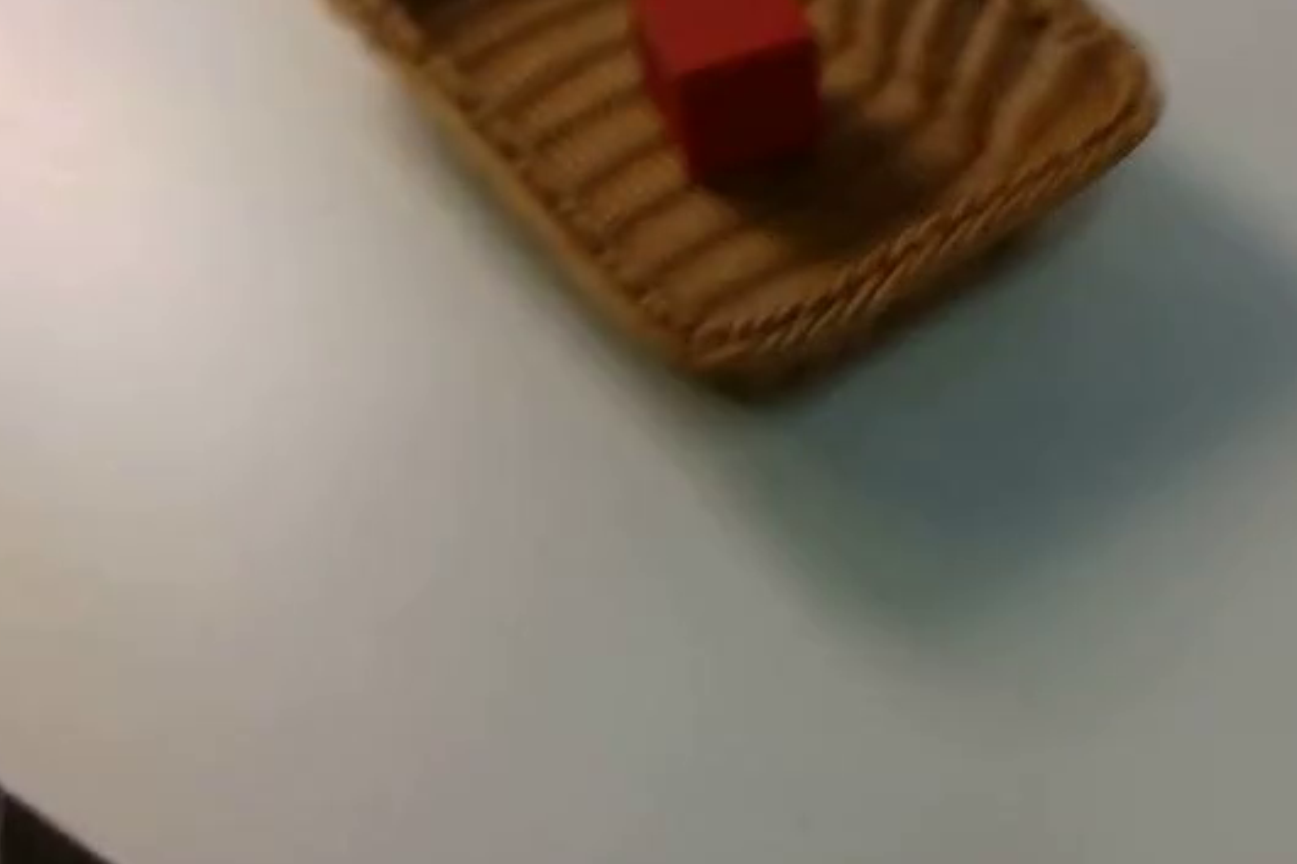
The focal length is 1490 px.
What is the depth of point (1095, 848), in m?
0.418
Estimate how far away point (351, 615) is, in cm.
45.8
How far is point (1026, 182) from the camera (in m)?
0.466
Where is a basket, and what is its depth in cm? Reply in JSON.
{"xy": [794, 304], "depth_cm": 44.2}
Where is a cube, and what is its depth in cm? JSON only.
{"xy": [728, 77], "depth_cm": 49.8}
